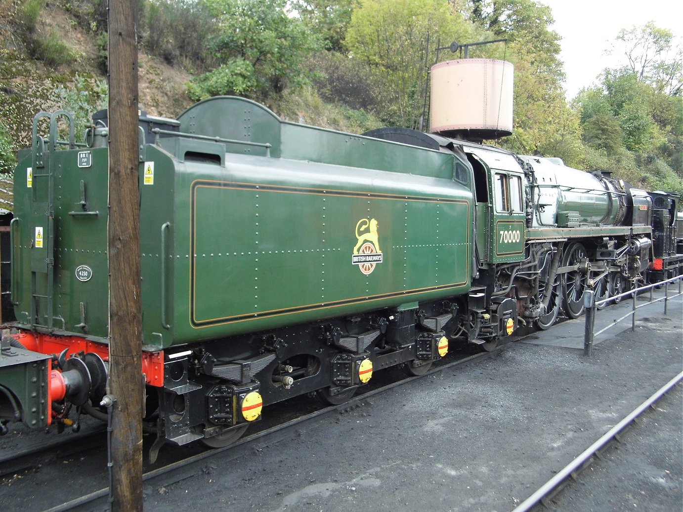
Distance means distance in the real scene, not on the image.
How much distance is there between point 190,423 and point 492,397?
3.68 meters

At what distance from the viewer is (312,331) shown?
5.38 m

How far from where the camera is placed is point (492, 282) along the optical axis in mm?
7727

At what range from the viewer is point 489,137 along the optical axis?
10.6 m

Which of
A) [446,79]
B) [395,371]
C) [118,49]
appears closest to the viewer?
[118,49]

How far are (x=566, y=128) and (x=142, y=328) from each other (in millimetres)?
27068

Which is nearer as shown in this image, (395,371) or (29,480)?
(29,480)

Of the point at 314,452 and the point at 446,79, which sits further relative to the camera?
the point at 446,79

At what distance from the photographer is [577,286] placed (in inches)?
442

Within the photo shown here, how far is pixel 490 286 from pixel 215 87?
978 centimetres

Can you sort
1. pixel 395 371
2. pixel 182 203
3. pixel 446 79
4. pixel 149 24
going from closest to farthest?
pixel 182 203, pixel 395 371, pixel 446 79, pixel 149 24

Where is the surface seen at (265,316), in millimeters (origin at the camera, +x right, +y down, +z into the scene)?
(-612, 491, 4438)

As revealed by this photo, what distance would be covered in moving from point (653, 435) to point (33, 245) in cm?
597

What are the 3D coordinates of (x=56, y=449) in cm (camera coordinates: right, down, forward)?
(-244, 166, 471)

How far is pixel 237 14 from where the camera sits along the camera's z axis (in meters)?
14.6

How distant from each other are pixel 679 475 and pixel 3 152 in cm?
1078

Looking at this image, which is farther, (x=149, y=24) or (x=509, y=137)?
(x=509, y=137)

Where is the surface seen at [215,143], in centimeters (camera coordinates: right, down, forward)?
(-93, -83, 405)

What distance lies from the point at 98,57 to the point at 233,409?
1216 cm

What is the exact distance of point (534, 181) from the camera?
8773 mm

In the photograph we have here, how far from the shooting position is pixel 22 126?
10859 millimetres

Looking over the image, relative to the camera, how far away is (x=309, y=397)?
6301mm

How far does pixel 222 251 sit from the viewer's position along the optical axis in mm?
4059
